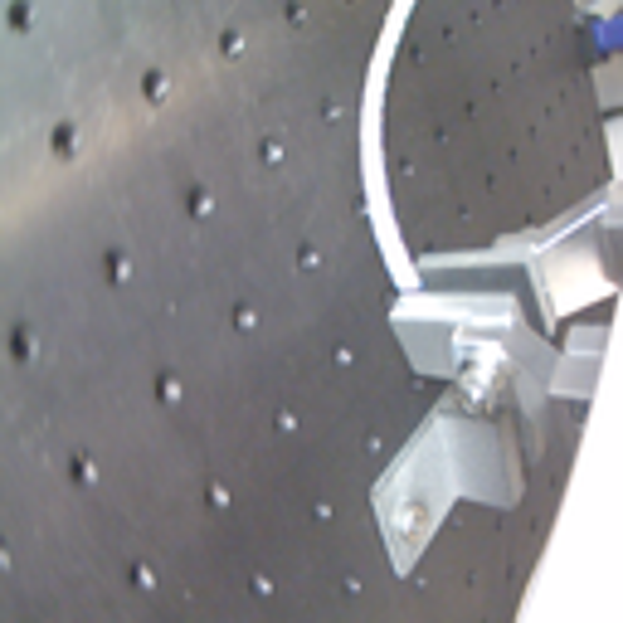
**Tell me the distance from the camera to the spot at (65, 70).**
It's 10.6 centimetres away.

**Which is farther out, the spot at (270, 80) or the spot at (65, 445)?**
The spot at (270, 80) is the farther one.

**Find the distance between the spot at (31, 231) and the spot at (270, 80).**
7.2 centimetres or so.

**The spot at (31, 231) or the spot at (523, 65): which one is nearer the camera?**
The spot at (31, 231) is nearer the lens.

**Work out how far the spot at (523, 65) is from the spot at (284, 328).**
That's roughly 17.2 centimetres.

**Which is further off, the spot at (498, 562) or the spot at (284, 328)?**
The spot at (498, 562) lies farther out.

